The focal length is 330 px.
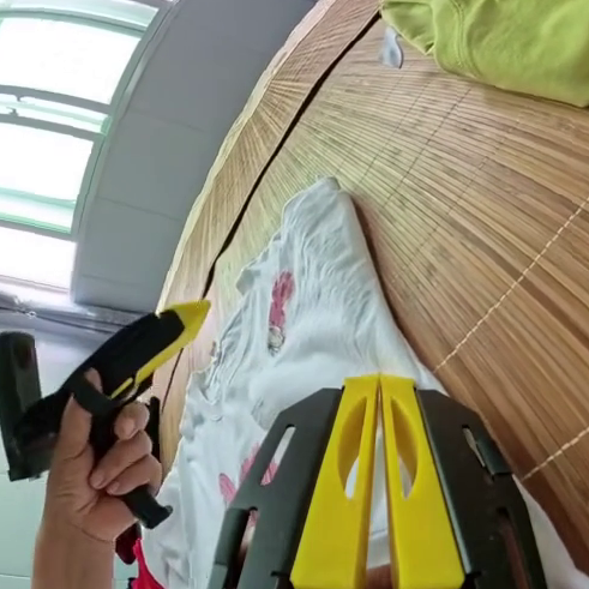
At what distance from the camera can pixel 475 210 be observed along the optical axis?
16.2 cm

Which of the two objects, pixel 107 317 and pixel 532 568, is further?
pixel 107 317

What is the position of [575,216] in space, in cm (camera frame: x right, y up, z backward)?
(11.3, 4.3, -11.1)

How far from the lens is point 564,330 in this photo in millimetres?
100

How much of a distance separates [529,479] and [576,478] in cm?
1.9

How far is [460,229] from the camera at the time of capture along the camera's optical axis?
16.8cm

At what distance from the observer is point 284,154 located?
0.513m

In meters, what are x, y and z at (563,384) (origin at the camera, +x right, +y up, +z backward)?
(0.098, -0.028, -0.093)

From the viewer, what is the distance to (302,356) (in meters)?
0.246

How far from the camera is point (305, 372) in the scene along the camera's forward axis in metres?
0.233

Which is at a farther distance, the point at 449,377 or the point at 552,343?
the point at 449,377

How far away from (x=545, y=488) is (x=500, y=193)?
0.143 meters

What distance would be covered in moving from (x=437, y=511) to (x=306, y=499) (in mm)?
31

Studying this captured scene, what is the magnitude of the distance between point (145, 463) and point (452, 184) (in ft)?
0.896

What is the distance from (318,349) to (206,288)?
0.487 meters

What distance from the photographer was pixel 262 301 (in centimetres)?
36.5

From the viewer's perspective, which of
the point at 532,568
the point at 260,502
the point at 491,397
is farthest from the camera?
the point at 491,397

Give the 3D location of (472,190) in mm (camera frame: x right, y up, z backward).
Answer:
(93, 64, -169)

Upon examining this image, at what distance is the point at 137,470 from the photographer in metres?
0.208

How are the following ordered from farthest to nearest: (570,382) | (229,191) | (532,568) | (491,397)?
(229,191) → (491,397) → (570,382) → (532,568)

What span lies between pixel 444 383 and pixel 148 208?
2065mm

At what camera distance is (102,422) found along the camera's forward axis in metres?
0.201

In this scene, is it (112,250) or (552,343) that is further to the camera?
(112,250)
